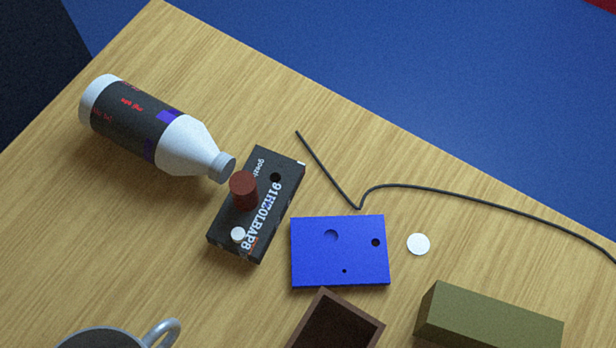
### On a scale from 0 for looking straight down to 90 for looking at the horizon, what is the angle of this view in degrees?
25

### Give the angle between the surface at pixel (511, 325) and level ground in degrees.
0

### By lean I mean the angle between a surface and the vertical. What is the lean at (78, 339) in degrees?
1

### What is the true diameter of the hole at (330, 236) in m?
0.014

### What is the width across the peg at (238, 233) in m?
0.013

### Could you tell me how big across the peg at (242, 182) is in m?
0.025

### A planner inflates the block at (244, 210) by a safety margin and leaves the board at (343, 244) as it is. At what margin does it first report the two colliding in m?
0.008

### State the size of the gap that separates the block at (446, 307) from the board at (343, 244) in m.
0.032

